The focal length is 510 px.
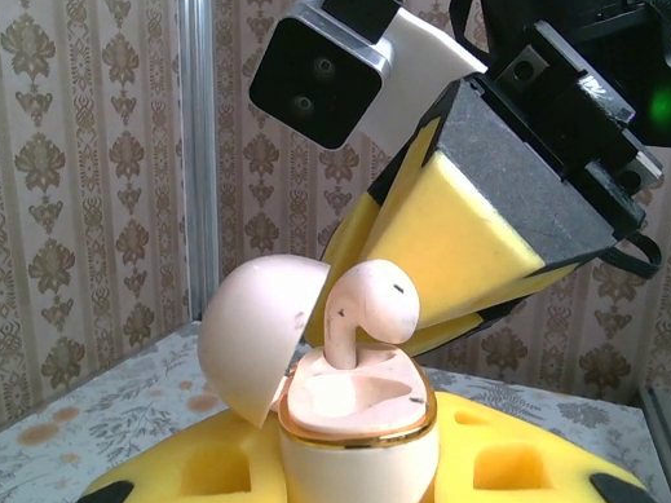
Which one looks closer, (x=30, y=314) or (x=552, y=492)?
(x=552, y=492)

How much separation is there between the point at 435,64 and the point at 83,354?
71.6 cm

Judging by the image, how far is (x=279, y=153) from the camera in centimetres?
83.8

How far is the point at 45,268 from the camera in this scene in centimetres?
65.8

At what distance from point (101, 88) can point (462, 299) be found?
0.727 meters

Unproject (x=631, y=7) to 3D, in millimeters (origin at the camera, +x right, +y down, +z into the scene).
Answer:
(125, -104, 204)

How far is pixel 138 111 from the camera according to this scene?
0.765 m

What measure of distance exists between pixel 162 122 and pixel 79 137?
0.531ft

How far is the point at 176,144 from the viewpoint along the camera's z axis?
854 millimetres

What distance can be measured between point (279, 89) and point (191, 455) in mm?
140

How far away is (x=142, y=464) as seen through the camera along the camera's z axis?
67 mm

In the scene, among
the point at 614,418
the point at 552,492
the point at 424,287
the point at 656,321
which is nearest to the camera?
the point at 552,492

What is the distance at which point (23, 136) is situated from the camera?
0.605 m

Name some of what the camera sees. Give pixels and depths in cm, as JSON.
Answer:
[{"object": "charging case", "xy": [353, 442], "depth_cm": 5.9}]

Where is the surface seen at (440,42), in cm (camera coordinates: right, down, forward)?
(3.6, -7.3, 17.1)

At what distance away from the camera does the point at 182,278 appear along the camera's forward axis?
918 millimetres

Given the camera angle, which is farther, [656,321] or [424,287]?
[656,321]

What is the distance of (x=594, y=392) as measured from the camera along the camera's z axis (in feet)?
2.394
